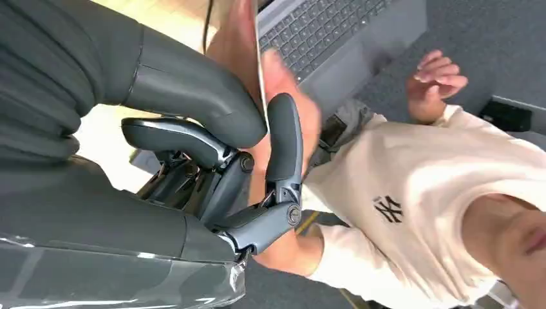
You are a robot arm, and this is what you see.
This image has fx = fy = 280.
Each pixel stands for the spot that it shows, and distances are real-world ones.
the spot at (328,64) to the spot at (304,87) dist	5.8cm.
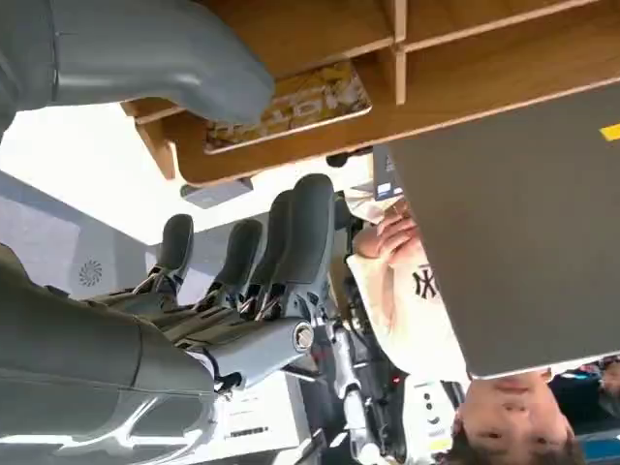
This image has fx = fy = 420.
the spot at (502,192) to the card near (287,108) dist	22.0cm.
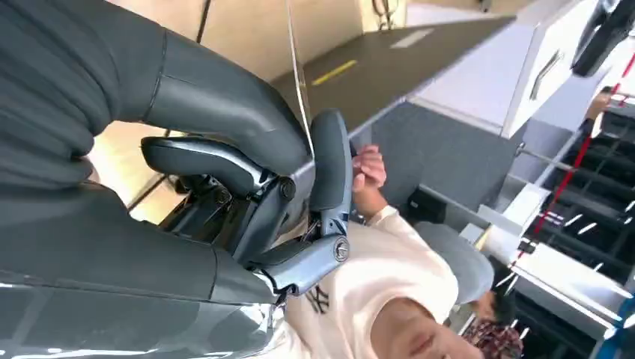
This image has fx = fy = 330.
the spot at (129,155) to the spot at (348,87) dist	28.1cm.
